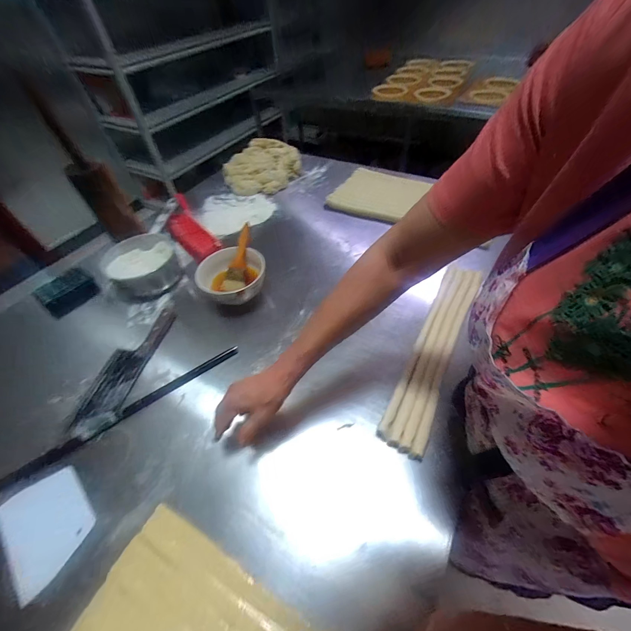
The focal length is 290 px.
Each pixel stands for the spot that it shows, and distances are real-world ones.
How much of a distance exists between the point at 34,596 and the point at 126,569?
0.387 ft

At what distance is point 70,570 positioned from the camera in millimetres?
401

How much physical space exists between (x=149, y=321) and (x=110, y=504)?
366 millimetres

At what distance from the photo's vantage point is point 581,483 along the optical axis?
19.9 cm

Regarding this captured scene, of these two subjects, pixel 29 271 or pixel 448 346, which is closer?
pixel 448 346

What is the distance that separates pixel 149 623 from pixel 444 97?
786 mm

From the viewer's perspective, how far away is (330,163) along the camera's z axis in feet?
3.19

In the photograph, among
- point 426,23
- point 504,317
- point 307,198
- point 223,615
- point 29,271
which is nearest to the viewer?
point 504,317

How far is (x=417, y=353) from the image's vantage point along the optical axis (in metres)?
0.57

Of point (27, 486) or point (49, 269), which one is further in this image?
point (49, 269)

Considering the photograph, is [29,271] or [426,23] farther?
[29,271]

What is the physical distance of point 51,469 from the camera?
475 mm

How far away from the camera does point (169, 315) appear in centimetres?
66.2

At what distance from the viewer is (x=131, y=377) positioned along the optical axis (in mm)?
584

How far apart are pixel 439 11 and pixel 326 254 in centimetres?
54.3

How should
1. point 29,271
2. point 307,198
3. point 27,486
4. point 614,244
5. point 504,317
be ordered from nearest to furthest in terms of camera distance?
point 614,244
point 504,317
point 27,486
point 307,198
point 29,271

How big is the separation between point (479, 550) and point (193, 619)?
0.38 meters

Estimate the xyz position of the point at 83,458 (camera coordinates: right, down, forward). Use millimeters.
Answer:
(-387, 239, 488)

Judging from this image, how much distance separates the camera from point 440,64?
13.89 inches

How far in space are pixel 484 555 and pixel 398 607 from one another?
126 millimetres

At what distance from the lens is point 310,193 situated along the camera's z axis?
105.3 cm

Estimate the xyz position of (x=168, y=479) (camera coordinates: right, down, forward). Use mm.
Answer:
(-236, 262, 468)

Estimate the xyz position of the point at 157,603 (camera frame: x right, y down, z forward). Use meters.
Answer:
(-0.204, 0.372, 0.377)
